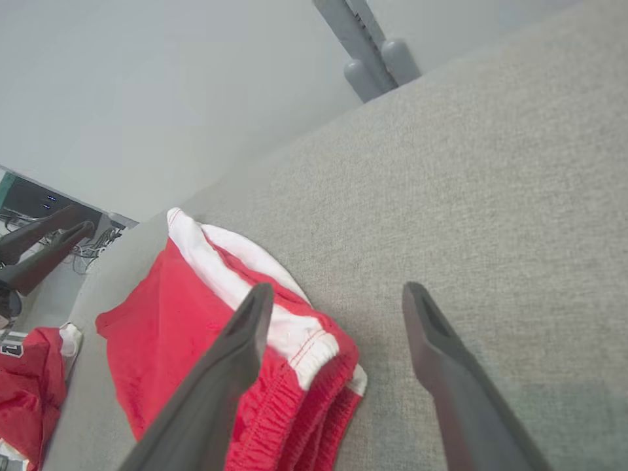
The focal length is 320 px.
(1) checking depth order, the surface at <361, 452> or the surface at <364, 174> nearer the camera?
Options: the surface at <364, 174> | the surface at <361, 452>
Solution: the surface at <361, 452>
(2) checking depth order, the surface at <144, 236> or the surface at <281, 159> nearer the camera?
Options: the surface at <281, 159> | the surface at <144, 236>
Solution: the surface at <281, 159>
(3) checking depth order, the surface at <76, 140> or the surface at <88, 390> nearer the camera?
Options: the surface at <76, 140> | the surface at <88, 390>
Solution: the surface at <88, 390>
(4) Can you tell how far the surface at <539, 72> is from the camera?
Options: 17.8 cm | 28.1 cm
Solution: 17.8 cm
